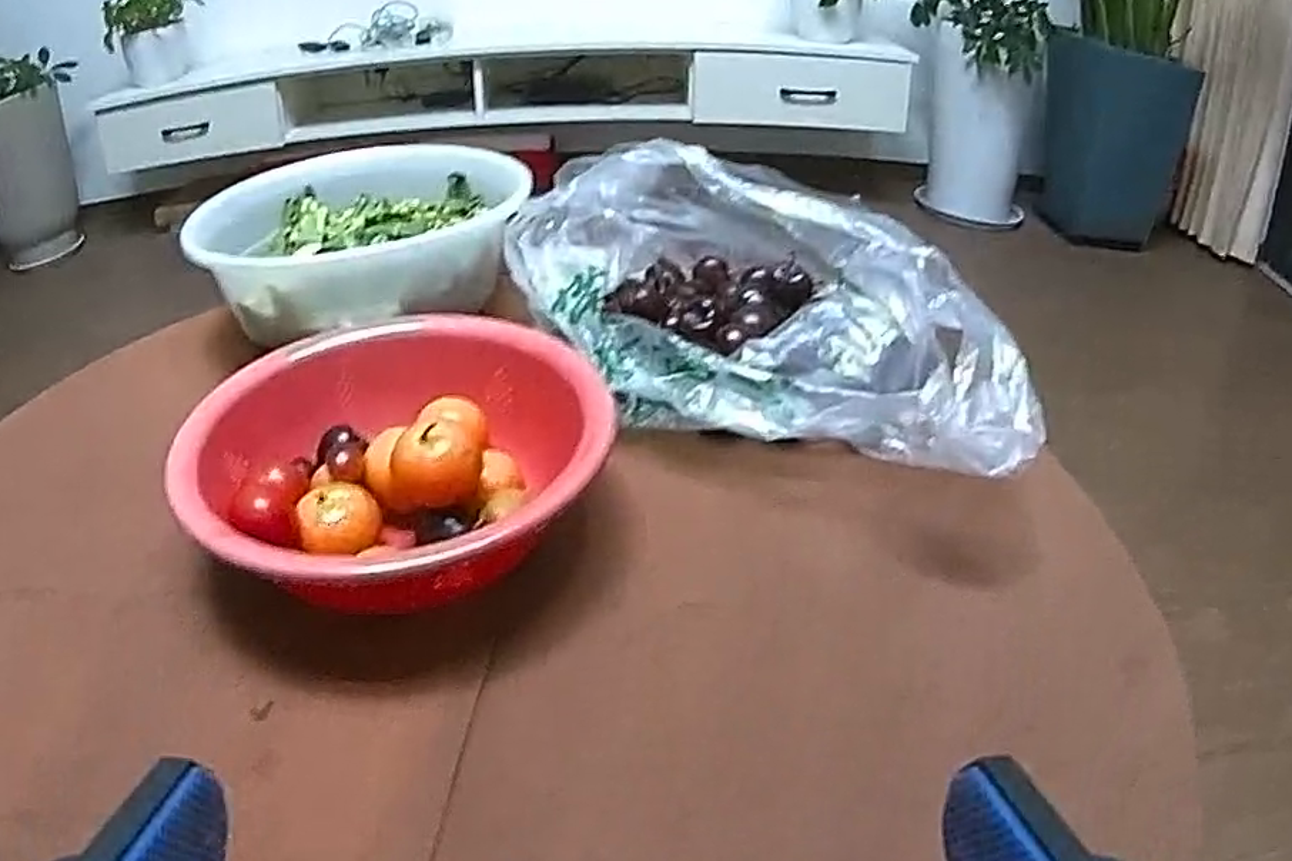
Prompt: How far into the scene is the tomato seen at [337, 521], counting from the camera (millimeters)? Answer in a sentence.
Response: The depth of the tomato seen at [337, 521] is 355 mm.

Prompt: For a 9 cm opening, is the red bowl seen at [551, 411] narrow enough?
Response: no

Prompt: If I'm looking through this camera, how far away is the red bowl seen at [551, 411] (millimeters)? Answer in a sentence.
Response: Along the camera's viewing axis, the red bowl seen at [551, 411] is 403 mm out.

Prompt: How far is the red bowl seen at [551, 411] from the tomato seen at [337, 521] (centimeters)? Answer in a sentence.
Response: The red bowl seen at [551, 411] and the tomato seen at [337, 521] sit about 11 cm from each other.

